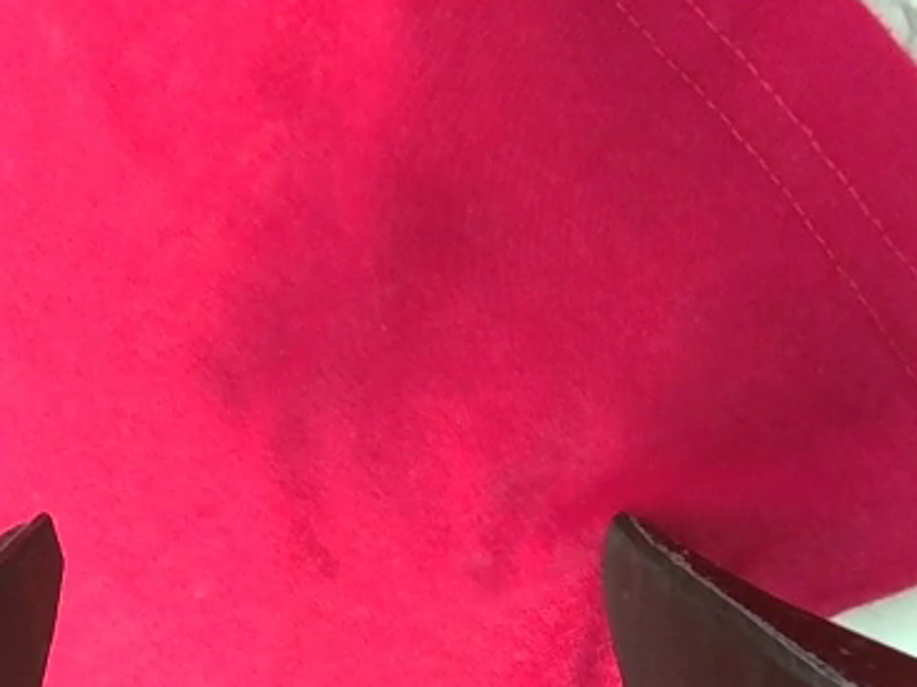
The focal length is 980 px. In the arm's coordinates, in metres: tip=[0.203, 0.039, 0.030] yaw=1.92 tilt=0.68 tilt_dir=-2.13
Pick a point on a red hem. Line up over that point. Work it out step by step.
Red hem: pixel (758, 138)
Spot straight below the gripper: (383, 496)
Gap right in the picture ~ 0.052 m
Gap up in the picture ~ 0.060 m
Picture right, in the arm's axes = (cos(yaw), sin(yaw)) = (cos(1.92), sin(1.92)) = (-0.342, 0.940)
Picture up, in the arm's axes = (-sin(yaw), cos(yaw)) = (-0.940, -0.342)
Move = gap right * picture right + gap up * picture up = 0.052 * (-0.342, 0.940) + 0.060 * (-0.940, -0.342) = (-0.074, 0.028) m
Goal = tip + move = (0.203, 0.039) + (-0.074, 0.028) = (0.129, 0.067) m
Distance to move = sqrt((-0.074)**2 + 0.028**2) = 0.079 m
Lined up before the move (within 0.02 m)? 0.079 >= 0.02, so no
